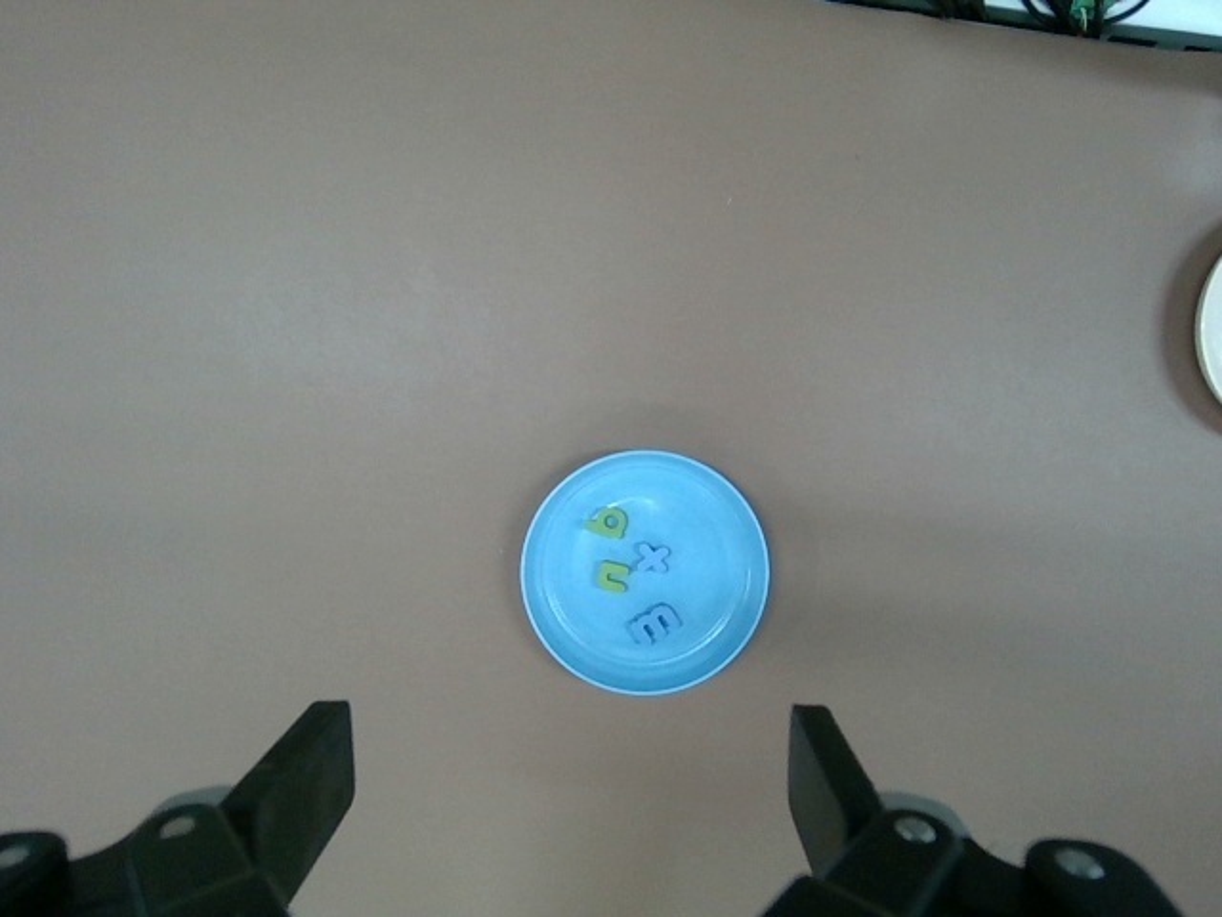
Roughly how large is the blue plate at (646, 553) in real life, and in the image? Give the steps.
True span ≈ 19.9 cm
Edges: (522, 573), (768, 573)
Span in pixels = 768 - 522 = 246 px
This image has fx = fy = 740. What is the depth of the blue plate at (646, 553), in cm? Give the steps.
Distance = focal length * true span / span in pixels = 740 * 19.9 / 246 = 59.9 cm
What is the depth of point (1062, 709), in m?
0.64
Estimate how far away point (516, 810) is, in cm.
63.6
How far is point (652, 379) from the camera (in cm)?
61.4
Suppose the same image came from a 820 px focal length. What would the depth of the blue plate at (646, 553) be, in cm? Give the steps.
Distance = focal length * true span / span in pixels = 820 * 19.9 / 246 = 66.3 cm
